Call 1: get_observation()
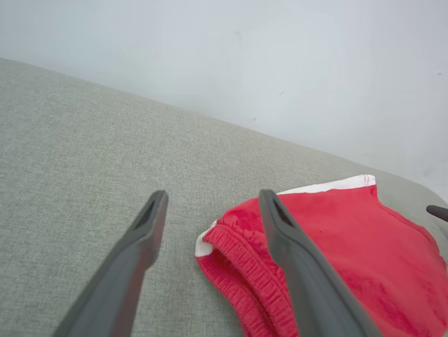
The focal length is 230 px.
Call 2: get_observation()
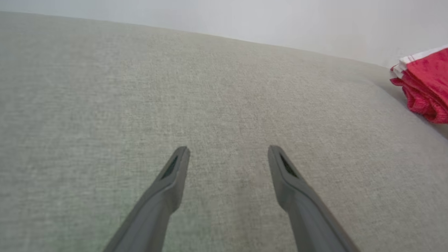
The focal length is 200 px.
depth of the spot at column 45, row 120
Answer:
around 11.8 centimetres
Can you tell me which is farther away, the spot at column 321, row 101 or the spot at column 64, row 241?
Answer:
the spot at column 321, row 101
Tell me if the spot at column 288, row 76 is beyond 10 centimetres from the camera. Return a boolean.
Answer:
true
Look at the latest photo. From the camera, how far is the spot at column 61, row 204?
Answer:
around 9.1 centimetres
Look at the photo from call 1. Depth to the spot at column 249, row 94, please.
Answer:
around 60.8 centimetres
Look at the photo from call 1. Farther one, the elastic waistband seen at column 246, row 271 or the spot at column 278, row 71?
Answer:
the spot at column 278, row 71
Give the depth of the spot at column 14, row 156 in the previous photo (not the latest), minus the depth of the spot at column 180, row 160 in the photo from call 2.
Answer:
8.4 centimetres
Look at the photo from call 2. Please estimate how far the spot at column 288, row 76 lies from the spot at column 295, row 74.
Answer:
around 1.8 centimetres
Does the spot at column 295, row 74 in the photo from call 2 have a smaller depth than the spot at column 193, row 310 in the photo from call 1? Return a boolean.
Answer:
false
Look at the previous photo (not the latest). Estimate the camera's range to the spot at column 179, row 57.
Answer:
around 52.3 centimetres
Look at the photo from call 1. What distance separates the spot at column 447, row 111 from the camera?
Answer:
around 70.4 centimetres
